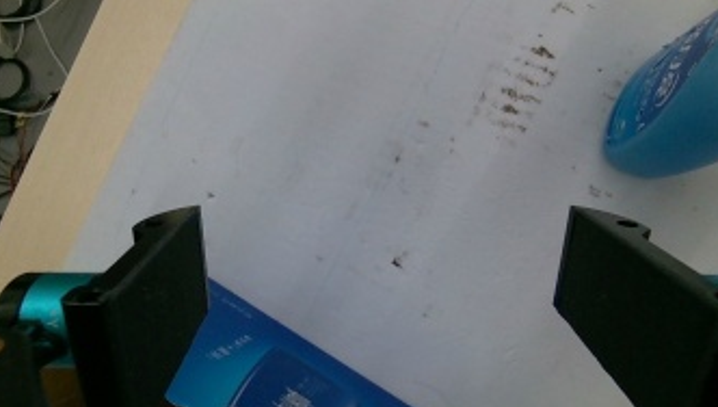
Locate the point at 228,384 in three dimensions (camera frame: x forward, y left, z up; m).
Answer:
(0.231, 0.066, -0.091)

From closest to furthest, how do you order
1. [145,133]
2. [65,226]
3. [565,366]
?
[565,366], [145,133], [65,226]

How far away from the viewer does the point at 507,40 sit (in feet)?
1.125

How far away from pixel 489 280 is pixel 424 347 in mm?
68

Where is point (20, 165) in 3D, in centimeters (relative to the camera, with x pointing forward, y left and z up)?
(118.0, 87.7, 9.8)

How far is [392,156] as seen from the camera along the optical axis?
0.351 meters

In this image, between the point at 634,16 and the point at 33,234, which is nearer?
the point at 634,16

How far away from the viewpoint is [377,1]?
0.358 m

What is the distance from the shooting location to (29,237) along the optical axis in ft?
1.355

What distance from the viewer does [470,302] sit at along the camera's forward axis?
33.7cm

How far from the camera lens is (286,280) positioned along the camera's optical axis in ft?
1.174

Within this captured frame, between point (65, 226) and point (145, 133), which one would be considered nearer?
point (145, 133)

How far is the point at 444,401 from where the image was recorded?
1.103 ft

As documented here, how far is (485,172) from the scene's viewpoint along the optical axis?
1.117 ft

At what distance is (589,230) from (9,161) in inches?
57.04

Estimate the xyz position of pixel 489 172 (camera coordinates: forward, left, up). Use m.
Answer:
(0.340, -0.093, 0.022)

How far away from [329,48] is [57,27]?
3.840 feet

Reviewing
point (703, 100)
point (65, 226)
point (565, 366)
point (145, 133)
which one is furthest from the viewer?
point (65, 226)

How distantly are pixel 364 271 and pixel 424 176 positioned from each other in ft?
0.273

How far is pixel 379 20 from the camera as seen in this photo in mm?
357

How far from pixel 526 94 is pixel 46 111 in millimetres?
1250

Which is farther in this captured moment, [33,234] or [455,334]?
[33,234]

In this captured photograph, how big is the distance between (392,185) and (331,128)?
63mm
